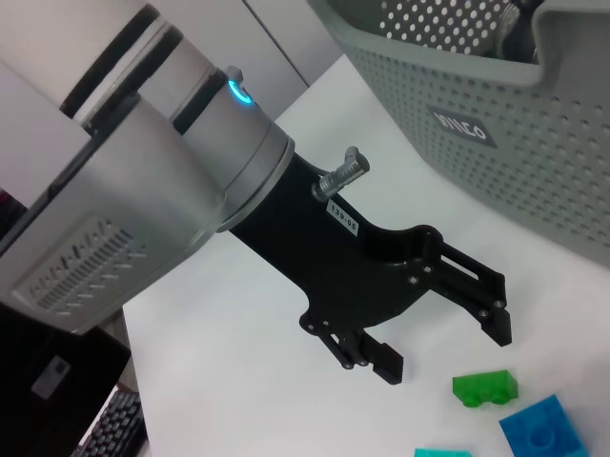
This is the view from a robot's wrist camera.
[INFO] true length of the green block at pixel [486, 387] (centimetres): 3
